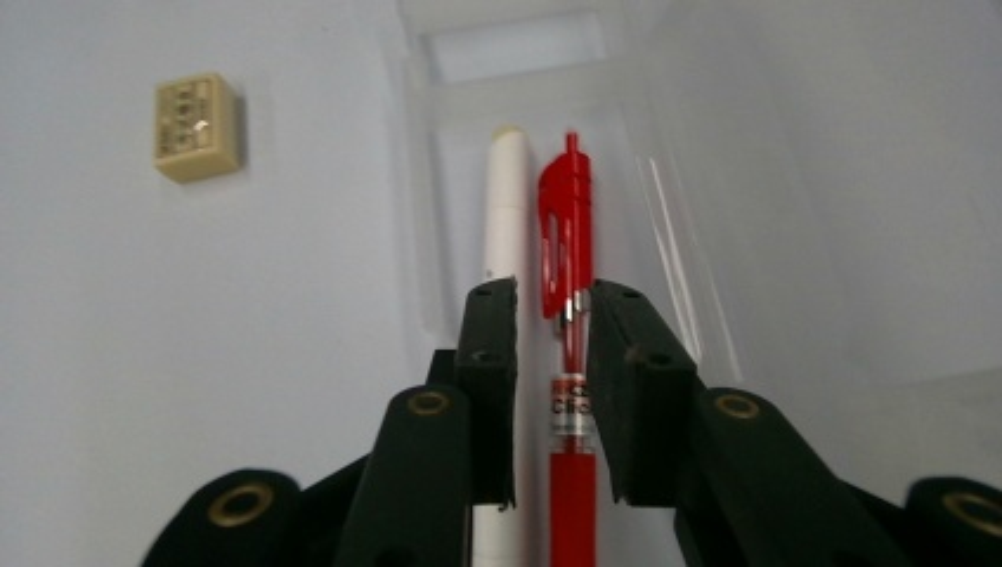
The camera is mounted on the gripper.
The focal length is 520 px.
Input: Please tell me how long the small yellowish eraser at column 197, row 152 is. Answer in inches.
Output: 1.4 in.
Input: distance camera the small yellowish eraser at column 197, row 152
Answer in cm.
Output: 16.4 cm.
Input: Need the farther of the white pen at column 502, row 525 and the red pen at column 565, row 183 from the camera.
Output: The red pen.
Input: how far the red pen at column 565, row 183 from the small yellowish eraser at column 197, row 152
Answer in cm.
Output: 11.8 cm.
